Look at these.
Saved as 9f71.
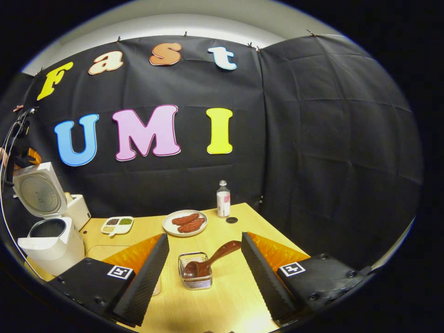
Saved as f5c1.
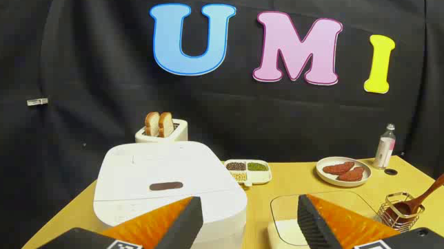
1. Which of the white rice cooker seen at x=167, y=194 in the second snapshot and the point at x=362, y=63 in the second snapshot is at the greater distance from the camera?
point at x=362, y=63 in the second snapshot
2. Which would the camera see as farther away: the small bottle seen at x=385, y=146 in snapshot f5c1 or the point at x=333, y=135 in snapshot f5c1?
point at x=333, y=135 in snapshot f5c1
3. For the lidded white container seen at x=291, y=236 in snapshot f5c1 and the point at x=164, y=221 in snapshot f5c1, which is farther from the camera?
lidded white container seen at x=291, y=236 in snapshot f5c1
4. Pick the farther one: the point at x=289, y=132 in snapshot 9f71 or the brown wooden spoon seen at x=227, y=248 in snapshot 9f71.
point at x=289, y=132 in snapshot 9f71
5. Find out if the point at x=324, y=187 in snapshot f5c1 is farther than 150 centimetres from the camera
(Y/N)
N.
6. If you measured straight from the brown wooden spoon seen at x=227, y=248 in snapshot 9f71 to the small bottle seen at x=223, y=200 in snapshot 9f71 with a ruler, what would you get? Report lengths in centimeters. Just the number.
38.9
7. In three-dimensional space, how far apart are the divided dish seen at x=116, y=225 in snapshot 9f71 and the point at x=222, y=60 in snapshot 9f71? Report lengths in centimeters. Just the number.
132.2
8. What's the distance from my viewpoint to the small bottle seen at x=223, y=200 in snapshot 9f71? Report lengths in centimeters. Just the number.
63.5
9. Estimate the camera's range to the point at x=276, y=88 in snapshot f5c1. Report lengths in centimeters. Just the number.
80.7
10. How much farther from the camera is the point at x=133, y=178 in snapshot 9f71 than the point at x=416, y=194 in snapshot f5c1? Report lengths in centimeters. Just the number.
21.8
